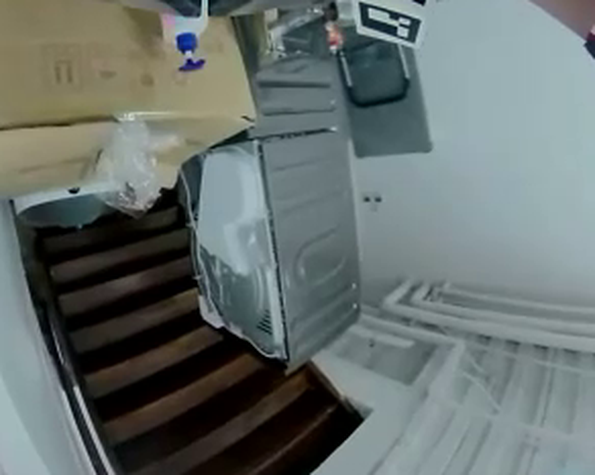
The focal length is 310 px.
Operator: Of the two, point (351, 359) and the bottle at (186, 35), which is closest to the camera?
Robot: The bottle at (186, 35) sits closer.
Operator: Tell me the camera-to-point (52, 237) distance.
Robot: Estimated at 1.81 metres.
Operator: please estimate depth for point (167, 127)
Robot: 0.49 metres or so.
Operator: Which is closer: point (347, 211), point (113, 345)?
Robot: Point (347, 211).
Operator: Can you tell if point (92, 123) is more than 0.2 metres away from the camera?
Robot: yep
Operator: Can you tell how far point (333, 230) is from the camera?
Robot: Somewhere near 1.26 metres.
